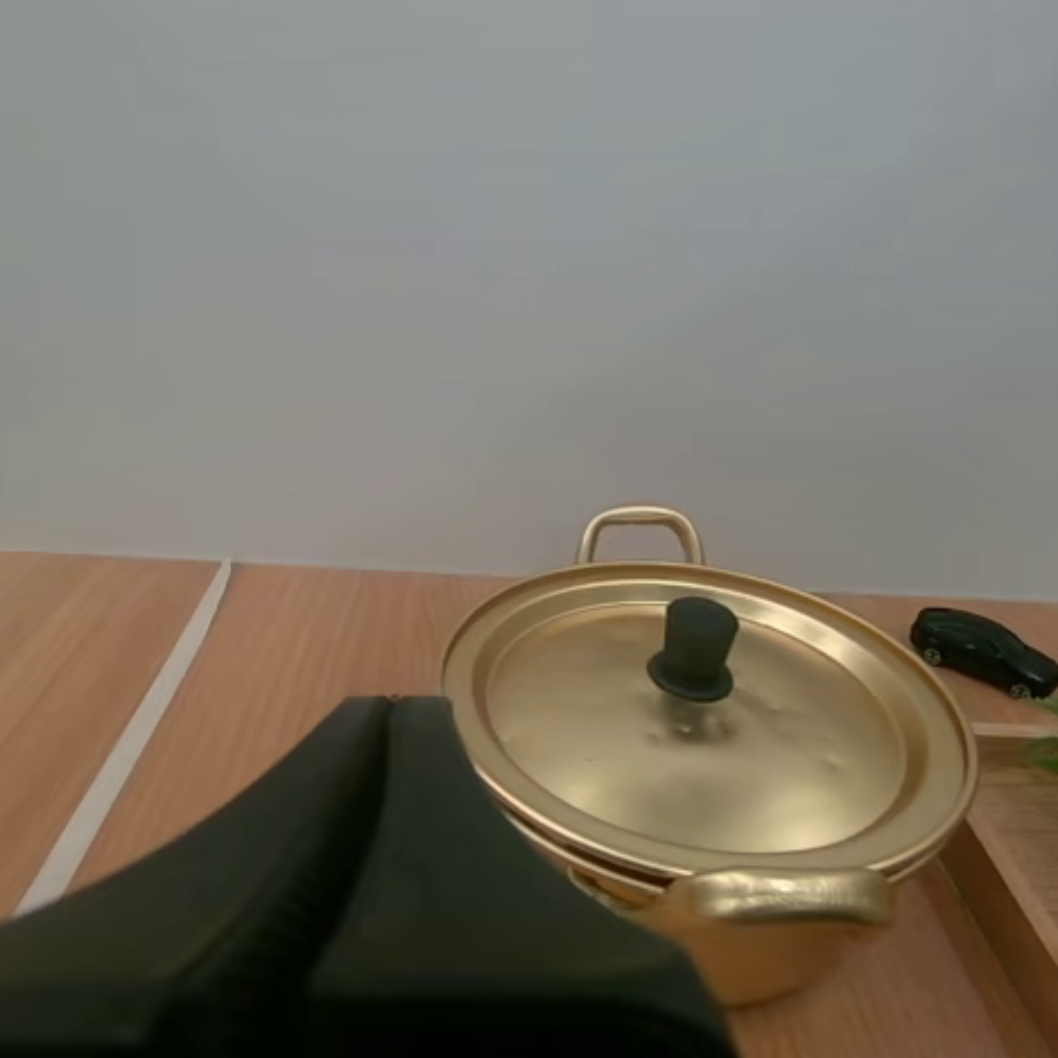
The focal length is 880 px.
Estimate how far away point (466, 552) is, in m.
0.50
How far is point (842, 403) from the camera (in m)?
0.46
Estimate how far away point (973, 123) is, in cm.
40.1
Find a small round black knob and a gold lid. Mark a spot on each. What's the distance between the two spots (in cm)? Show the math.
Small round black knob: pixel (688, 668), depth ~ 28.2 cm
Gold lid: pixel (833, 762), depth ~ 26.2 cm
Gap in the image plane ~ 4.6 cm
Depth gap = 28.2 - 26.2 = 2.0 cm
Total distance = sqrt(gap in the image plane**2 + depth gap**2) = sqrt(4.6**2 + 2.0**2) = 5.0 cm
